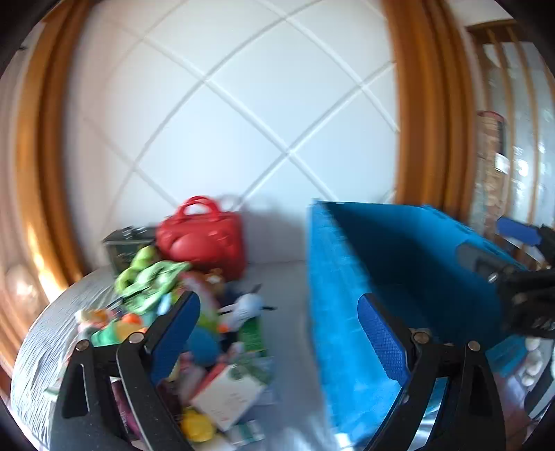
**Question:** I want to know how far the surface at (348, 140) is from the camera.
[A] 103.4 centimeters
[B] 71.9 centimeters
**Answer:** B

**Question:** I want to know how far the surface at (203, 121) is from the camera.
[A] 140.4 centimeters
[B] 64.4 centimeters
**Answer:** B

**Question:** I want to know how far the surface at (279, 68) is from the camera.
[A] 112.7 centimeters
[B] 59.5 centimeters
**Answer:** B

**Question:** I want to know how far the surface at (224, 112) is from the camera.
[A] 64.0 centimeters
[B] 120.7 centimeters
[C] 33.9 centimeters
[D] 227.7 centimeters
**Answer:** A

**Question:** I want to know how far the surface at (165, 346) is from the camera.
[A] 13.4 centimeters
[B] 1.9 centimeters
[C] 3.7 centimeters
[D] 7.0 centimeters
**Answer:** D

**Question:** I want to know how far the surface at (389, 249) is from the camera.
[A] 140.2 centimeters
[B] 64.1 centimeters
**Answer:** B

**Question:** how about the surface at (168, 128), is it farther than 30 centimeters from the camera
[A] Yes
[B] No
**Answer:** A

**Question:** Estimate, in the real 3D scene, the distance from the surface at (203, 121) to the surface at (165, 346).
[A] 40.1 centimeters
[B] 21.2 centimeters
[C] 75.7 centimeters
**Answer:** C

